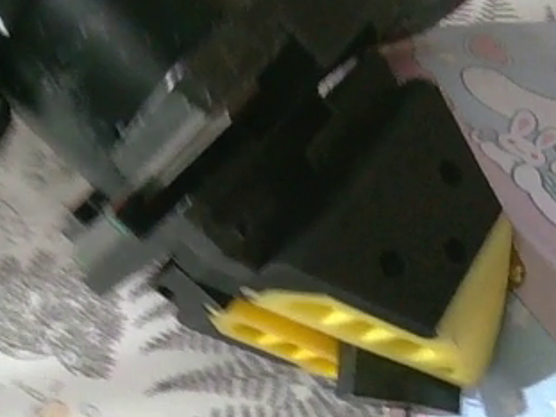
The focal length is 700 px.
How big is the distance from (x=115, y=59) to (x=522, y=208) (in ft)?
0.329

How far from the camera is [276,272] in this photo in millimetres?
135

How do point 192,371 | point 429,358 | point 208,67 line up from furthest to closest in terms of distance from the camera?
point 192,371, point 429,358, point 208,67

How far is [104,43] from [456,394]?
11.6cm

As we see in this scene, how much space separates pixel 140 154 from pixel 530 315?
98mm

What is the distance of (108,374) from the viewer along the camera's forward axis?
247 millimetres

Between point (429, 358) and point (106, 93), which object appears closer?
point (106, 93)

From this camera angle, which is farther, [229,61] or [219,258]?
[219,258]

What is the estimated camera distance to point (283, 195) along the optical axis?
143mm

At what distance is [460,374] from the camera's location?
16.4cm

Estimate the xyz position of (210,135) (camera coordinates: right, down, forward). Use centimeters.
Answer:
(-1.2, -1.2, 12.0)

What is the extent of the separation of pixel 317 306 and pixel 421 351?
0.028 m

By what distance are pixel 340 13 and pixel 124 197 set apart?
2.16 inches

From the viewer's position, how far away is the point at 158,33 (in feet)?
0.447

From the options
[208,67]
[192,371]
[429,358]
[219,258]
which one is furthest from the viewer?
[192,371]

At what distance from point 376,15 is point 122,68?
0.160 feet

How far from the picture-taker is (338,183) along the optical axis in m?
0.146

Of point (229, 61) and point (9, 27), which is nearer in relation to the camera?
point (229, 61)

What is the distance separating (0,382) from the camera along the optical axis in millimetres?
242

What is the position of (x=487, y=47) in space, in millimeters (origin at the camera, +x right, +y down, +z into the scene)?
(65, -50, 240)

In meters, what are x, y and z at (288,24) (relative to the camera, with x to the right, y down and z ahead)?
(0.001, -0.030, 0.120)

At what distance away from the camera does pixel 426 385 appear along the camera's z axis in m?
0.171

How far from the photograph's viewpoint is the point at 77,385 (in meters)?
0.243
